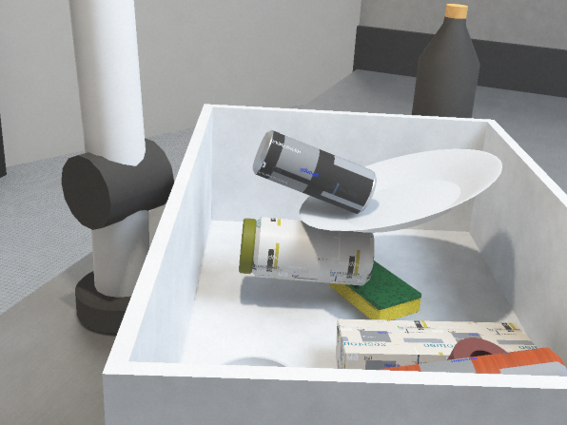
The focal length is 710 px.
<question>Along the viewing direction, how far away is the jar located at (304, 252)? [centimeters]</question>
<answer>77.9 cm.</answer>
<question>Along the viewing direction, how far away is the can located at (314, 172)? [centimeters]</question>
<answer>78.1 cm.</answer>
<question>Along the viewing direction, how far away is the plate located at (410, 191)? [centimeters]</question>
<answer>83.8 cm.</answer>
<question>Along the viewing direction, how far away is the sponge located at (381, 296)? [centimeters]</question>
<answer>80.2 cm.</answer>
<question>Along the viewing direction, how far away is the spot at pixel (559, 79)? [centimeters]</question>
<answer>184.6 cm.</answer>
